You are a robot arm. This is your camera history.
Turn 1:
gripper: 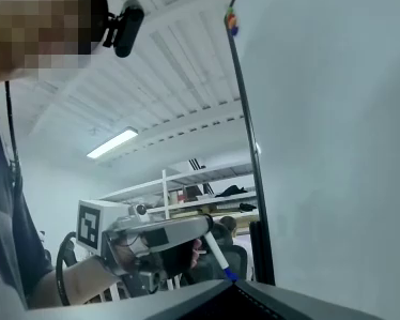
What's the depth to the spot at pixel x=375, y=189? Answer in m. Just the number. 0.09
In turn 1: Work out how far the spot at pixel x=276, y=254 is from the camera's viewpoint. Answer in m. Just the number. 0.20
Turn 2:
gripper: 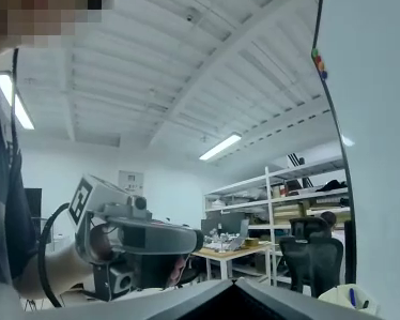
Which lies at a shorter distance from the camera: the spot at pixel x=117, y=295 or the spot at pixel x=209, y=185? spot at pixel x=117, y=295
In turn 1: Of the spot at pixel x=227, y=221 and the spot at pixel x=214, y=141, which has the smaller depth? spot at pixel x=227, y=221
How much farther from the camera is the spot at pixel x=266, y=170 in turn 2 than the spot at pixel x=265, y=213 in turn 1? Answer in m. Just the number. 2.25
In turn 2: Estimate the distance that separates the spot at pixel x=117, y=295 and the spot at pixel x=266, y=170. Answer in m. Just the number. 2.61
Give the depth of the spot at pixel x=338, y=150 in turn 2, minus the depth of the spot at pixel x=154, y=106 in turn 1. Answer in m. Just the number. 1.15
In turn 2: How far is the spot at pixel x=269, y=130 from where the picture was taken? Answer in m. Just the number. 2.81
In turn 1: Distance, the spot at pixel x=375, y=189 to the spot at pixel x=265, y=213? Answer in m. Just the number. 0.17
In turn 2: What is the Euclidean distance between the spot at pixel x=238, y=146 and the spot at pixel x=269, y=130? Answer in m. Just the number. 0.85
